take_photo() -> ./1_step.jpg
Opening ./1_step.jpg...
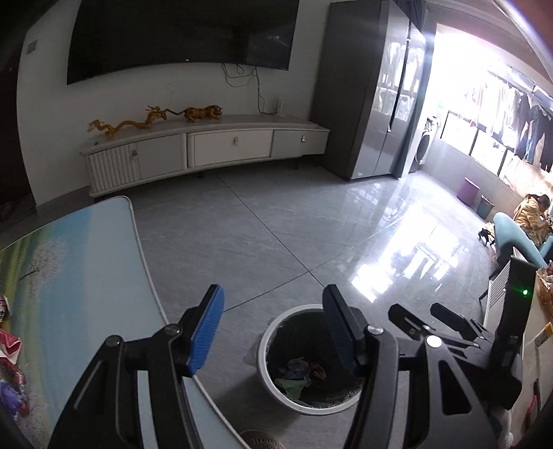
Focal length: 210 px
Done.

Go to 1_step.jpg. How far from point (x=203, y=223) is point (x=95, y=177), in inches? About 27.6 inches apart.
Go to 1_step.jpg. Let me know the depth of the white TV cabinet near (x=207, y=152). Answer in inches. That's 47.5 inches.
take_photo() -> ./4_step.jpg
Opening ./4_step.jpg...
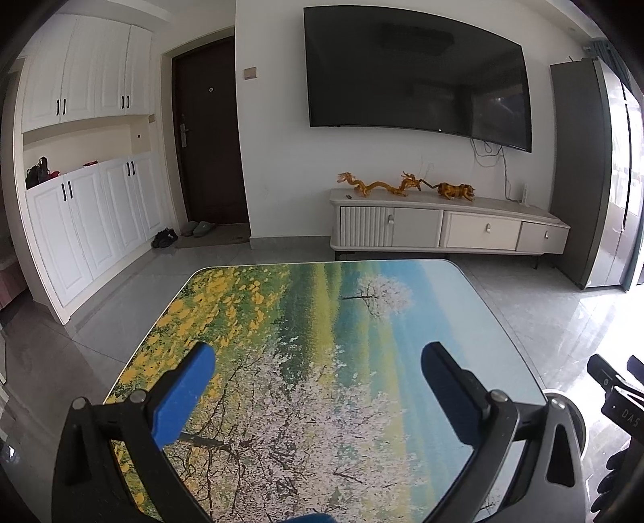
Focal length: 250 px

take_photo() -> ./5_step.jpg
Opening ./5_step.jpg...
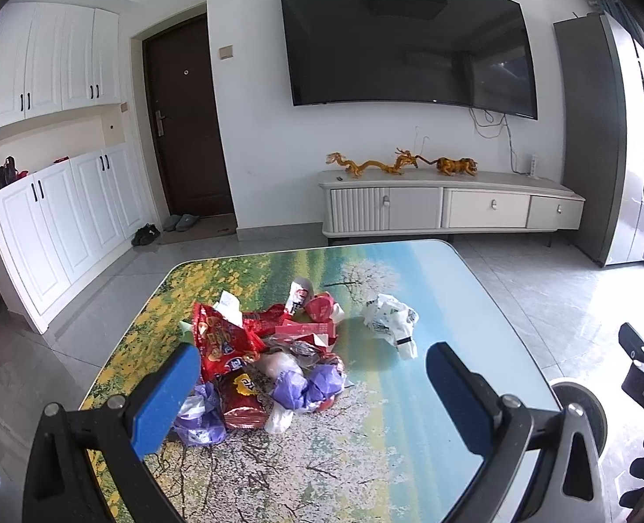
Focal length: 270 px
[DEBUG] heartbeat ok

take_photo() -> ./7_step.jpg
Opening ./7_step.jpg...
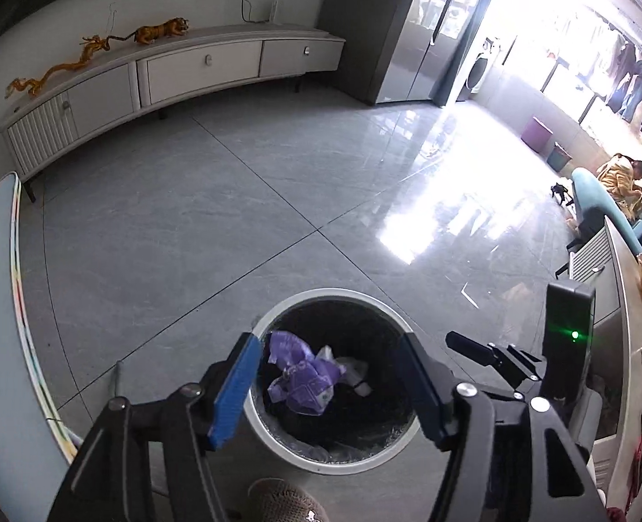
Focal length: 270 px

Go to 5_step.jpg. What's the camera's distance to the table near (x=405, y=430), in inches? Its depth is about 8.1 inches.
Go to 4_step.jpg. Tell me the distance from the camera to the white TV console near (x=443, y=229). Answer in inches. Around 50.7 inches.
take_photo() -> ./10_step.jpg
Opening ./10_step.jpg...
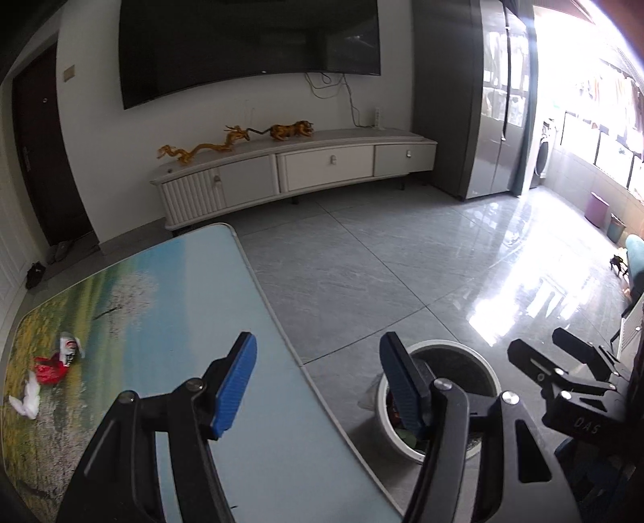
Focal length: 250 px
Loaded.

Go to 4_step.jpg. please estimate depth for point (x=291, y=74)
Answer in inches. I'd say 46.2 inches.
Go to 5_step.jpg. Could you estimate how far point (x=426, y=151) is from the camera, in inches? I'd say 55.9 inches.
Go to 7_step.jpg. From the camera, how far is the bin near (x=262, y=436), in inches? 9.8 inches, roughly.
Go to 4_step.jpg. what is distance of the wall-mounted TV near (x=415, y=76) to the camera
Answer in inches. It's 41.4 inches away.
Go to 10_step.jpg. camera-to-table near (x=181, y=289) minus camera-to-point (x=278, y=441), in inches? Approximately 5.1 inches.
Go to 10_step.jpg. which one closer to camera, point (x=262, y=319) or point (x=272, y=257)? Point (x=262, y=319).
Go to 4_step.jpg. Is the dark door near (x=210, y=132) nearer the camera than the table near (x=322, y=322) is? no
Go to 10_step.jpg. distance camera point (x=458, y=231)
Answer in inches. About 49.6 inches.
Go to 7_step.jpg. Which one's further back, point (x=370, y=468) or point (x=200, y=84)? Point (x=200, y=84) is further.
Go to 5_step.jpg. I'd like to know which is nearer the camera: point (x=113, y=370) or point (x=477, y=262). Going with point (x=113, y=370).
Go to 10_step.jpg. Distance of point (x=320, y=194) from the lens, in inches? Roughly 62.5 inches.
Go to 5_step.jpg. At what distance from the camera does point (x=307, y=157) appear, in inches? It's 58.6 inches away.
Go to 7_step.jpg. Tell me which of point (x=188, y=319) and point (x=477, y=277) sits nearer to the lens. Point (x=188, y=319) is nearer the lens.
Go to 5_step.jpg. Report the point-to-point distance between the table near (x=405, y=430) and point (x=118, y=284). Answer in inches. Just about 76.3 inches.
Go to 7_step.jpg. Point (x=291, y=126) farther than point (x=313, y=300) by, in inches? Roughly 29.7 inches.
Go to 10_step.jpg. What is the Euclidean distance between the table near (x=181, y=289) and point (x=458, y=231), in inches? My estimate is 55.5 inches.
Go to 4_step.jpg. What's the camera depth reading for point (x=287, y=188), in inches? It's 60.6 inches away.
